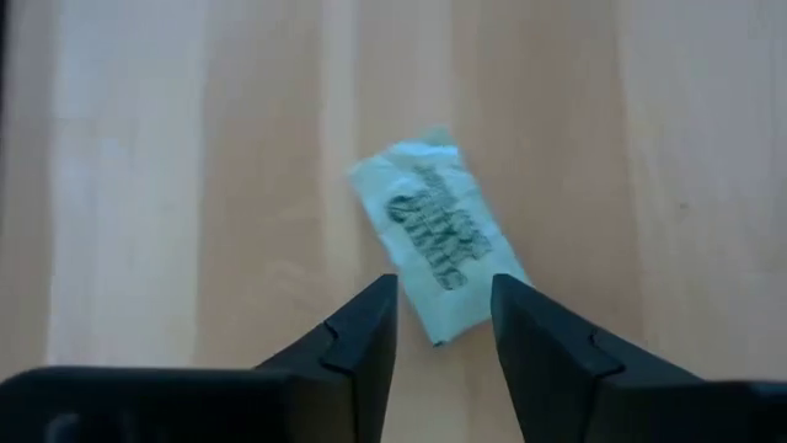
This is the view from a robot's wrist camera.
How about the pale green-and-white paper sweetener packet, does it exceed 50 mm across?
Nope
Okay, and how long is the pale green-and-white paper sweetener packet? Roughly is fine.
Around 61 mm
what is distance of the pale green-and-white paper sweetener packet to the camera
Roughly is fine.
Around 125 mm
